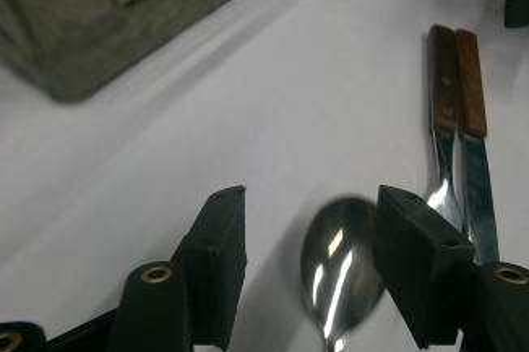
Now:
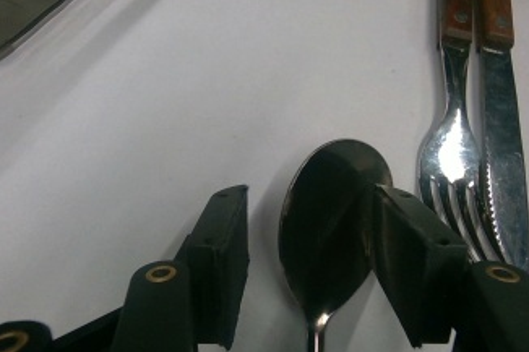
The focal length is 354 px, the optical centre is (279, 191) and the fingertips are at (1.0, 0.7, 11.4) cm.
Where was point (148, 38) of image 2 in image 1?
[202, 96]
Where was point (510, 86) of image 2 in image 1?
[484, 167]
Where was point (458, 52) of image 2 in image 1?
[446, 136]
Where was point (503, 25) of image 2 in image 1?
[479, 120]
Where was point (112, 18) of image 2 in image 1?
[174, 78]
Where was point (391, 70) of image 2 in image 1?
[395, 144]
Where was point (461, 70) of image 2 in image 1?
[448, 149]
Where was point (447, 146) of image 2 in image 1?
[438, 208]
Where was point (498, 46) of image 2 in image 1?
[475, 135]
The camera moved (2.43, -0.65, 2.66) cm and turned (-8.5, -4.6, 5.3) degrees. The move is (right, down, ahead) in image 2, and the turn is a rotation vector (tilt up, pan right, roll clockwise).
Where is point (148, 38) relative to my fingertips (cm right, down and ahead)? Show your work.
Same point in image 1: (202, 96)
Lens distortion: small
Corrected for the turn = (202, 96) rotated by (8.5, 4.6, -5.3) degrees = (217, 46)
Disparity in x = 217 − 148 = 69 px
Pixels from centre = 217 − 279 = -62 px
Depth = (focal length × move right − pixels from centre × move ahead) ÷ disparity = (354 × 2.43 − (-62) × 2.66) ÷ 69 = (860.22 − (-164.92)) ÷ 69 = 1025.14 ÷ 69 = 14.9 cm
Right of the camera = (x − centre x) × depth ÷ focal length = (148 − 279) × 14.9 ÷ 354 = -5.5 cm
Down from the camera = (y − centre y) × depth ÷ focal length = (38 − 191) × 14.9 ÷ 354 = -6.4 cm
From the fingertips = (right, down, depth) − fingertips = (-5.5, -6.4, 14.9) − (1.0, 0.7, 11.4) = (-6.5, -7.1, 3.5) cm
Would the fingertips close on that exact spot? no
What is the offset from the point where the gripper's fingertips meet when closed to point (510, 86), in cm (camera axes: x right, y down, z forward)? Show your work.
Same point in image 1: (484, 167)
Lens distortion: small
Corrected for the turn = (484, 167) rotated by (8.5, 4.6, -5.3) degrees = (524, 89)
Disparity in x = 524 − 510 = 14 px
Pixels from centre = 524 − 279 = 245 px
Depth = (focal length × move right − pixels from centre × move ahead) ÷ disparity = (354 × 2.43 − 245 × 2.66) ÷ 14 = (860.22 − 651.7) ÷ 14 = 208.52 ÷ 14 = 14.9 cm
Right of the camera ≈ 9.9 cm
Down from the camera ≈ -4.5 cm
From the fingertips = (right, down, depth) − fingertips = (9.9, -4.5, 14.9) − (1.0, 0.7, 11.4) = (8.9, -5.2, 3.5) cm
Would the fingertips close on that exact spot? no
